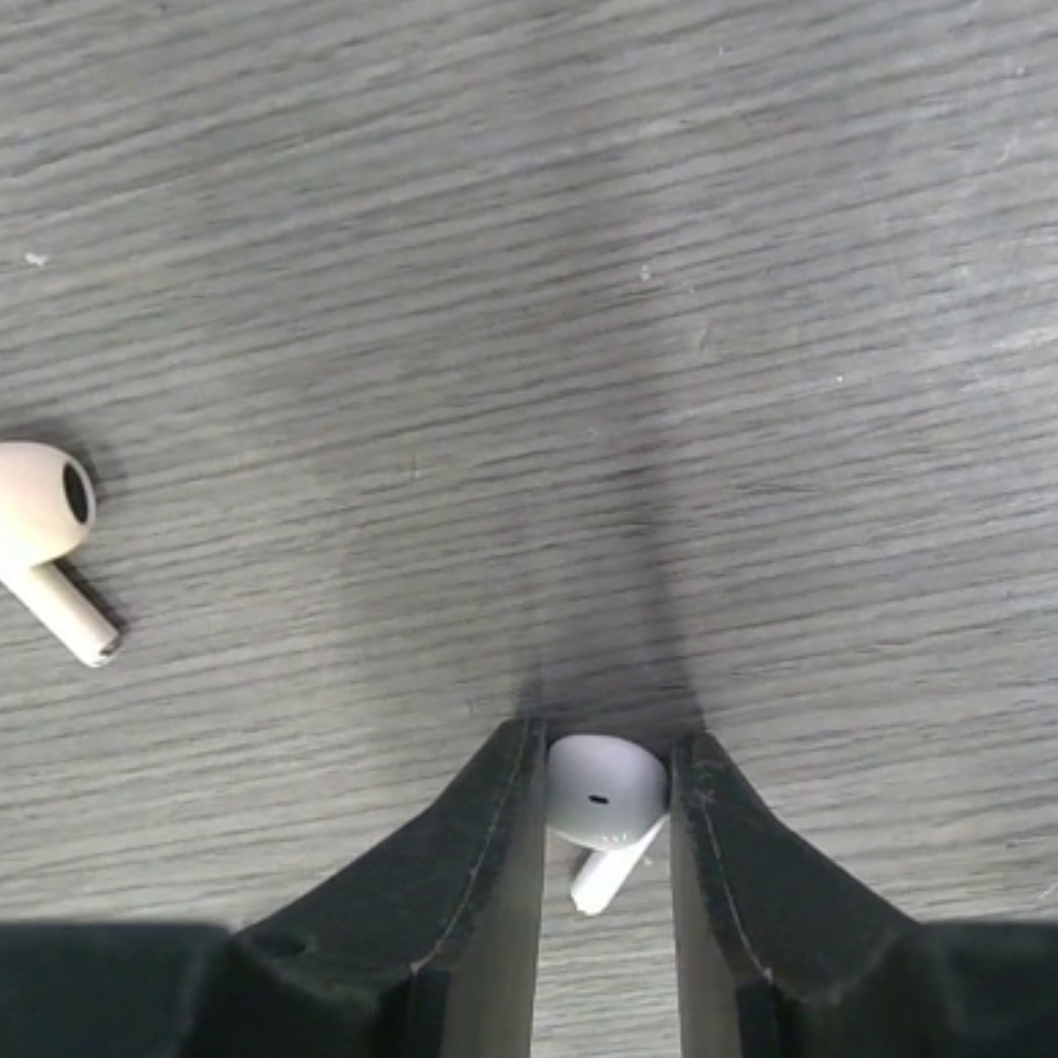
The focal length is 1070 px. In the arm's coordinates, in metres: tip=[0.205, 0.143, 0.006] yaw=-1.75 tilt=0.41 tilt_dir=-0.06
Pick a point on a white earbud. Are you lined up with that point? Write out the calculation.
White earbud: pixel (605, 783)
Spot straight below the gripper: (604, 762)
Offset right in the picture ~ 0.000 m
Offset up in the picture ~ 0.000 m
Picture right, in the arm's axes = (cos(yaw), sin(yaw)) = (cos(-1.75), sin(-1.75)) = (-0.178, -0.984)
Picture up, in the arm's axes = (-sin(yaw), cos(yaw)) = (0.984, -0.178)
Move = offset right * picture right + offset up * picture up = 0.000 * (-0.178, -0.984) + 0.000 * (0.984, -0.178) = (0.000, 0.000) m
Target = tip + move = (0.205, 0.143) + (0.000, 0.000) = (0.205, 0.143) m
Length of the move = sqrt(0.000**2 + 0.000**2) = 0.000 m
Lined up (within 0.02 m)? 0.000 < 0.02, so yes
